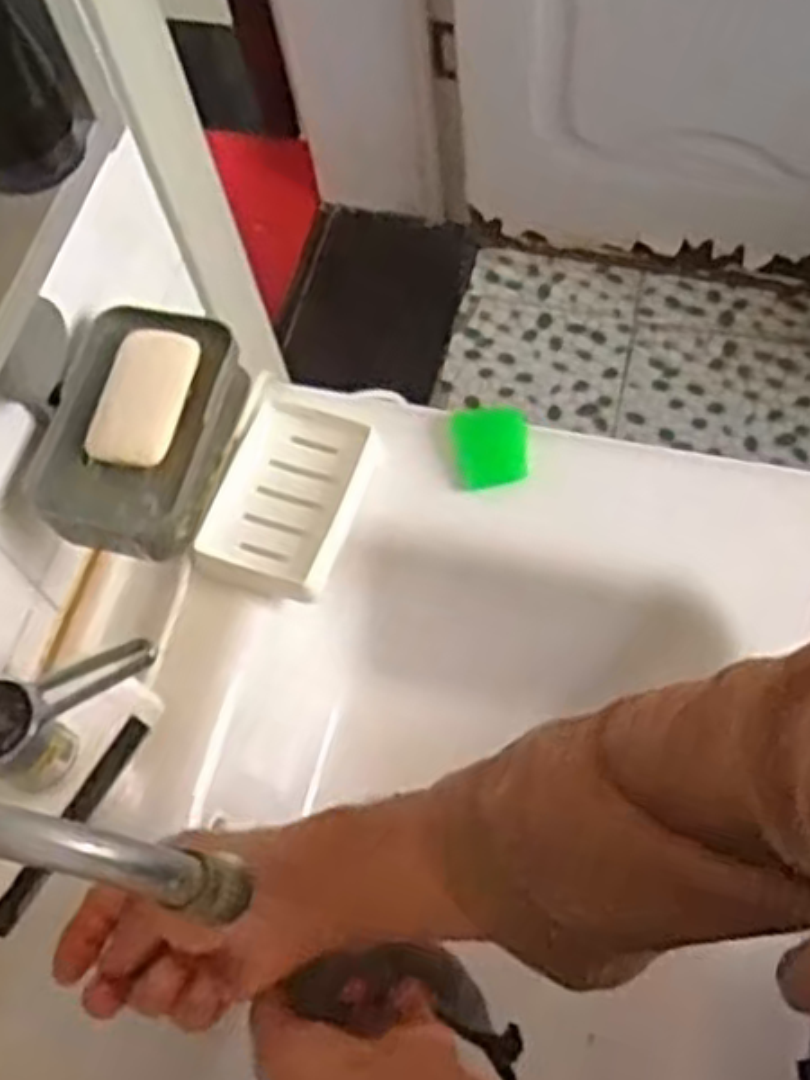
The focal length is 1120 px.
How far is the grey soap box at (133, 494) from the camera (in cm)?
63.8
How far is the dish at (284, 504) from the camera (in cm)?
74.1
